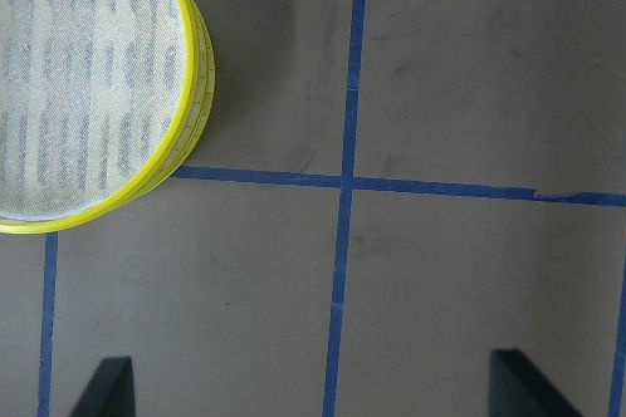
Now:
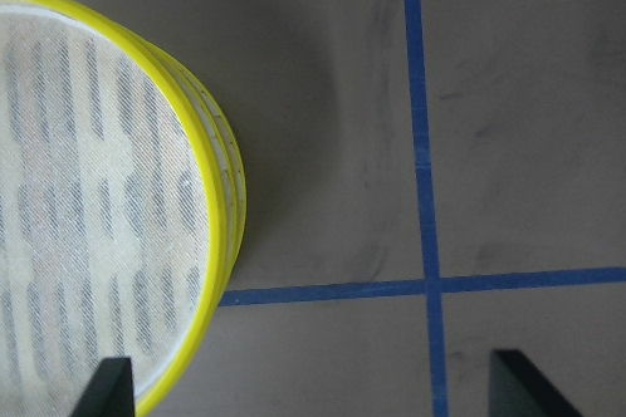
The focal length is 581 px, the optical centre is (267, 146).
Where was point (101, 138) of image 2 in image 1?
[113, 12]
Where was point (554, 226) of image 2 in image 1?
[445, 149]
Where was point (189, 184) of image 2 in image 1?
[174, 54]
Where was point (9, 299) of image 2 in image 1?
[25, 122]
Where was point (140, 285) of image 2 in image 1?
[126, 124]
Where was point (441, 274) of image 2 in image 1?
[355, 174]
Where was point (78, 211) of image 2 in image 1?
[88, 62]
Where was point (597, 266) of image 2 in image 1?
[473, 184]
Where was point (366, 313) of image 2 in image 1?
[293, 197]
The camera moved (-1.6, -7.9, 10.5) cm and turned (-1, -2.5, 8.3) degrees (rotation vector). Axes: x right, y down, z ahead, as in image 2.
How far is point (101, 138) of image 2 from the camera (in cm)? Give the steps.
In image 1: (113, 12)
Lens distortion: small
Corrected for the turn = (113, 12) rotated by (1, 2.5, -8.3) degrees = (121, 25)
Shift in y = 25 - 138 = -113 px
Pixels from centre = 25 - 146 = -121 px
Depth = (focal length × move down - pixels from centre × move ahead) / shift = (581 × (-7.9) - (-121) × 10.5) / (-113) = (-4589.9 - (-1270.5)) / (-113) = -3319.4 / (-113) = 29.4 cm
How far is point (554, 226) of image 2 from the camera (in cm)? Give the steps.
In image 1: (445, 149)
Lens distortion: small
Corrected for the turn = (445, 149) rotated by (1, 2.5, -8.3) degrees = (471, 111)
Shift in y = 111 - 226 = -115 px
Pixels from centre = 111 - 146 = -35 px
Depth = (focal length × move down - pixels from centre × move ahead) / shift = (581 × (-7.9) - (-35) × 10.5) / (-115) = (-4589.9 - (-367.5)) / (-115) = -4222.4 / (-115) = 36.7 cm
